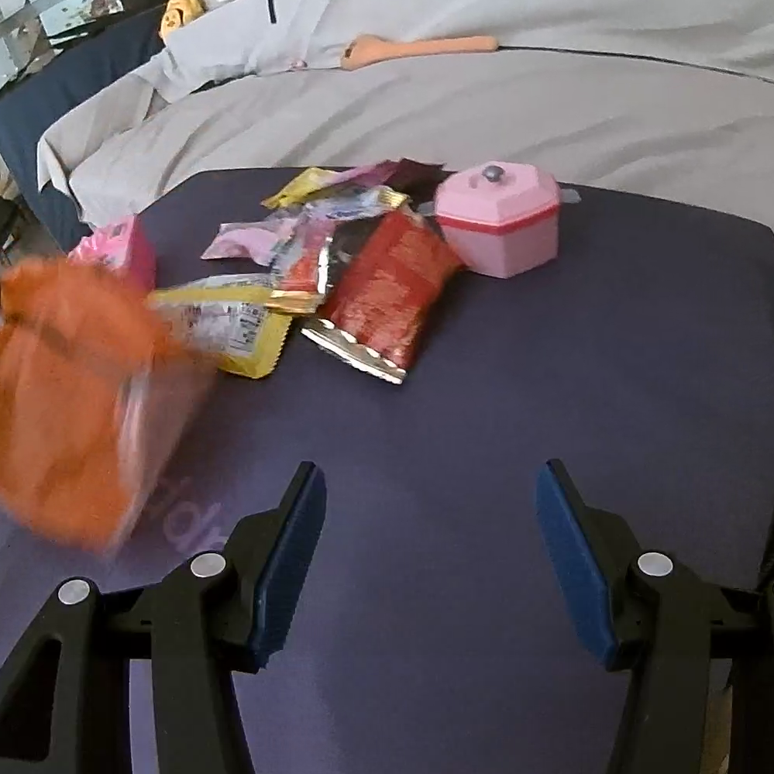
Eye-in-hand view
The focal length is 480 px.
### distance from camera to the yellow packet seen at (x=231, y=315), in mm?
238 millimetres

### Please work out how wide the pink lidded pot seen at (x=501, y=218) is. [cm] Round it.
6 centimetres

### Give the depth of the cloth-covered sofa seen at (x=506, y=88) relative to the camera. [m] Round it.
0.54 metres

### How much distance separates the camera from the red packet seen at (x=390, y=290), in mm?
208 millimetres

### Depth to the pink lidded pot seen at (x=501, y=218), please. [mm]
214 millimetres

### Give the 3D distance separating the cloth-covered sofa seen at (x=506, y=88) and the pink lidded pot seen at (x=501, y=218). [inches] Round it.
17 inches

